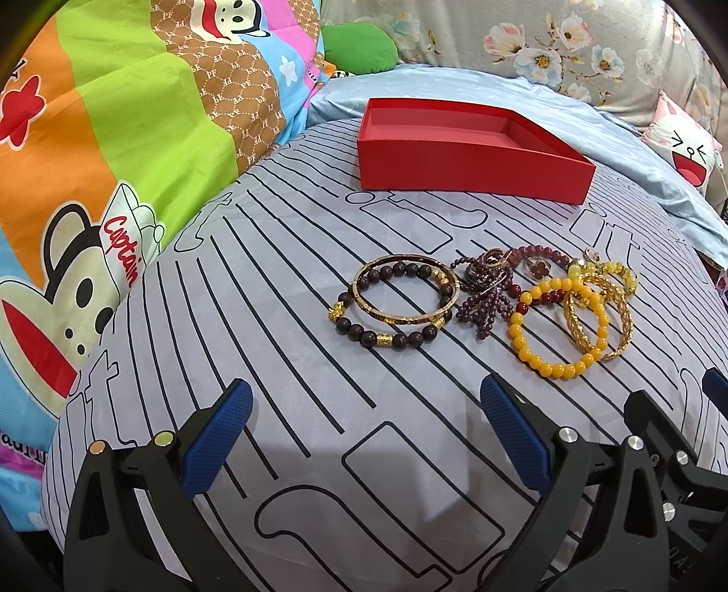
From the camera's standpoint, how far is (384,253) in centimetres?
18.5

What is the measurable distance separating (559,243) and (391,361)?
17.2cm

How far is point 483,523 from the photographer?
0.260 ft

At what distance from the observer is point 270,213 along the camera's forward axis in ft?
0.753

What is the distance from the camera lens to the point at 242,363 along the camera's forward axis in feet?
0.451

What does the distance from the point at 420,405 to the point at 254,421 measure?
0.078 metres

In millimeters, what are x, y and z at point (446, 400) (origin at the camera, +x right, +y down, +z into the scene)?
(38, 48, 119)

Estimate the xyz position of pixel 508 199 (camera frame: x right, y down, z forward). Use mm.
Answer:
(136, -91, 227)

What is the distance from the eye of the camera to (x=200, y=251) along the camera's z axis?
202mm

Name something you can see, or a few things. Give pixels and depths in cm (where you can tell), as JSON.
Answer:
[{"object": "colourful cartoon quilt", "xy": [113, 137]}, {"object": "gold-brown bangle", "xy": [406, 288]}, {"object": "gold bangle", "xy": [610, 314]}, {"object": "green cushion", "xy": [360, 48]}, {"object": "empty red box", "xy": [469, 173], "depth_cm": 21.8}, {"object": "yellow bead bracelet", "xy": [553, 328]}]

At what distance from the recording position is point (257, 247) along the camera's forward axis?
199mm

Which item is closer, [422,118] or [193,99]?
[193,99]

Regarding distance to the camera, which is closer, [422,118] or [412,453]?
[412,453]

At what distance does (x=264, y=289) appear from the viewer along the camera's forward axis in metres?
0.171

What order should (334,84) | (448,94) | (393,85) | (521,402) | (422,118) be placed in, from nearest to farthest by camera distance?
(521,402), (422,118), (448,94), (393,85), (334,84)

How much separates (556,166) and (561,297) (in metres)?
0.141

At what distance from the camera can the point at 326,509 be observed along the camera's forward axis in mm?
90

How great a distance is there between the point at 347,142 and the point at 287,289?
0.268m
